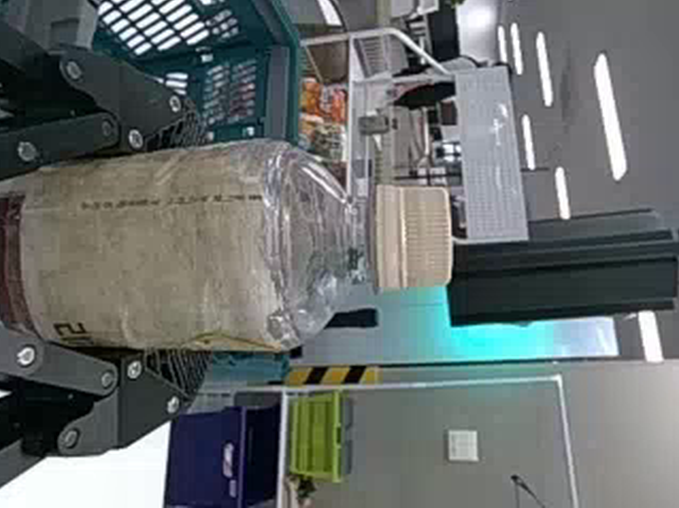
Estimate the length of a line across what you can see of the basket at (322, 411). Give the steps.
Physical size ≈ 31.5 cm
Edges: (321, 396), (321, 479)
Size in the image = 479 - 396 = 83 px
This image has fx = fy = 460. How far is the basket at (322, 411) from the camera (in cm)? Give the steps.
Depth = focal length × physical size / size in the image = 460 × 31.5 / 83 = 174.6 cm
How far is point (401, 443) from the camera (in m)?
2.085
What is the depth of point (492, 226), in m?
1.531
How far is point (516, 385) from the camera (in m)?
2.059
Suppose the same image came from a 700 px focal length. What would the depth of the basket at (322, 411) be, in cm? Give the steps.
Depth = focal length × physical size / size in the image = 700 × 31.5 / 83 = 265.7 cm
